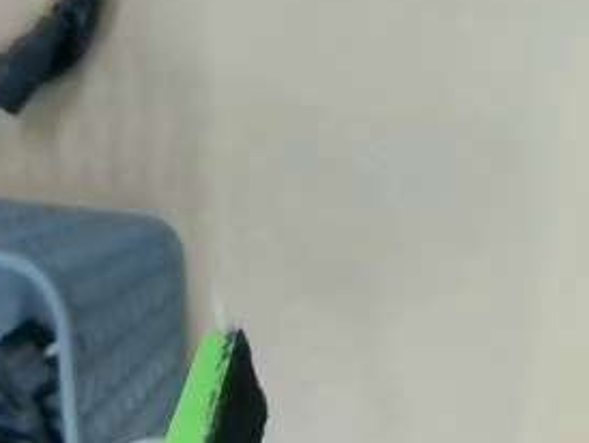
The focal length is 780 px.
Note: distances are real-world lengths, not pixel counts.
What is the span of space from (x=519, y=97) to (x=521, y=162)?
1.09 inches

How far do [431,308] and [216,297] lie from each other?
0.330 ft

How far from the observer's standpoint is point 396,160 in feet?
1.10

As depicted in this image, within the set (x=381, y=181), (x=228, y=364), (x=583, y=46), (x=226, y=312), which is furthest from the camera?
(x=226, y=312)

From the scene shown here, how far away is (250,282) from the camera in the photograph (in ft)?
1.19

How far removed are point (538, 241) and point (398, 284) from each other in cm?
6.5

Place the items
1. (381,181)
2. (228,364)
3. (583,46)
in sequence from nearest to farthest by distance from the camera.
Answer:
(228,364) → (583,46) → (381,181)

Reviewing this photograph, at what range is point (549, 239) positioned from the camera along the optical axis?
12.86 inches

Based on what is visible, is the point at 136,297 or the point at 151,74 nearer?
the point at 136,297

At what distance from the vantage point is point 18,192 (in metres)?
0.38

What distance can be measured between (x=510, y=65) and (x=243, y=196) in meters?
0.13

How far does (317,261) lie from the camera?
35.2 cm

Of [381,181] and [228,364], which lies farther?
[381,181]

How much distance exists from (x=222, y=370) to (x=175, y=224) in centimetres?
24.0

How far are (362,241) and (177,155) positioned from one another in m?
0.09

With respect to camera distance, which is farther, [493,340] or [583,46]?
[493,340]

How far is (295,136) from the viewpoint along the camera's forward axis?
1.129 feet

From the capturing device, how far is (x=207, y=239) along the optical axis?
14.29 inches

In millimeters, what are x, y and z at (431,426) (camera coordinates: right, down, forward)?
(63, 97, 355)

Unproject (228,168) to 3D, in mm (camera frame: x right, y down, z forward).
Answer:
(-30, -24, 354)

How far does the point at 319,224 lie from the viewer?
0.35 metres

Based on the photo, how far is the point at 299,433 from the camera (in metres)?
0.37

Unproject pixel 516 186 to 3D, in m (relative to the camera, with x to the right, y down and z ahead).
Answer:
(0.095, -0.015, 0.326)
